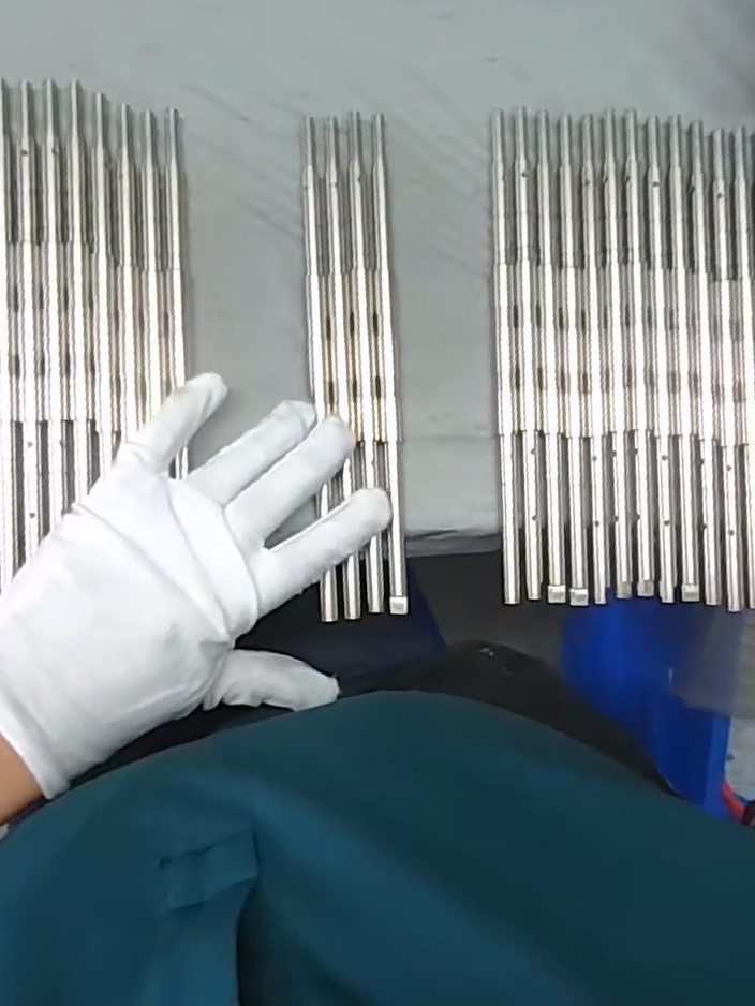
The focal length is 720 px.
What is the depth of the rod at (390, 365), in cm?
30.7
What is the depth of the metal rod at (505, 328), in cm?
31.0
